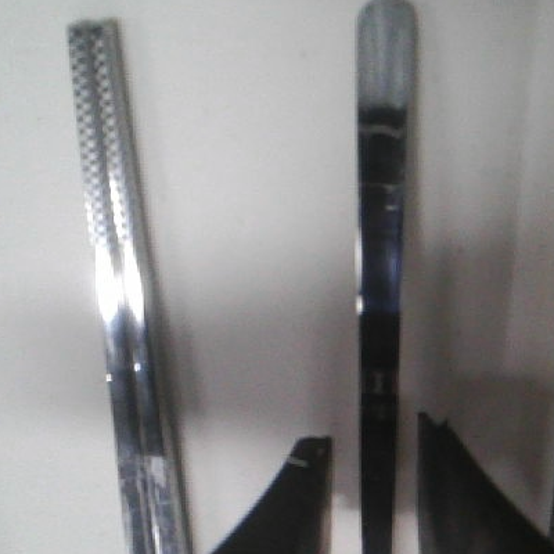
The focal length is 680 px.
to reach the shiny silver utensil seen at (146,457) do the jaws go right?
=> No.
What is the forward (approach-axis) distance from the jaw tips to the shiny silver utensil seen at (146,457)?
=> 15 millimetres.
